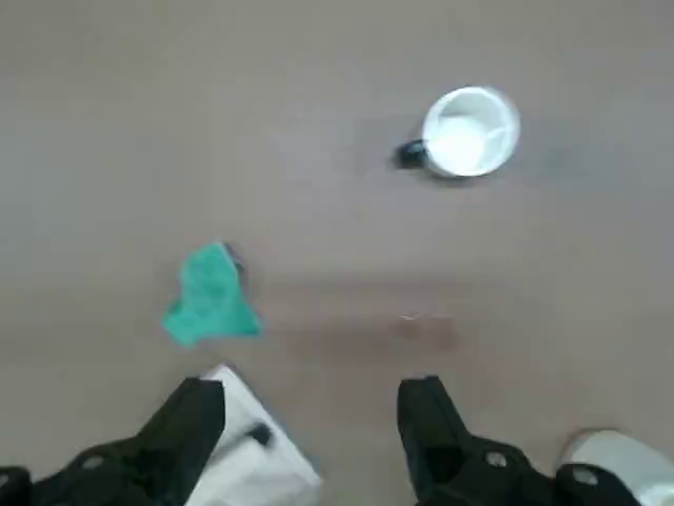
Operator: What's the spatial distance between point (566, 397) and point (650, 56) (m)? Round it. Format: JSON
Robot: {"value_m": 0.46}
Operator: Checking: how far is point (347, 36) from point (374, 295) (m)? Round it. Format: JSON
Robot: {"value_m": 0.34}
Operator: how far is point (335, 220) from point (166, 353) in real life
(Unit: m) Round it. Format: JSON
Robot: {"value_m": 0.31}
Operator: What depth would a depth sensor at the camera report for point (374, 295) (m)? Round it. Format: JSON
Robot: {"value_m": 0.56}
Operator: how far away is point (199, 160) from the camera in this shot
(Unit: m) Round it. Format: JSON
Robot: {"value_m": 0.54}
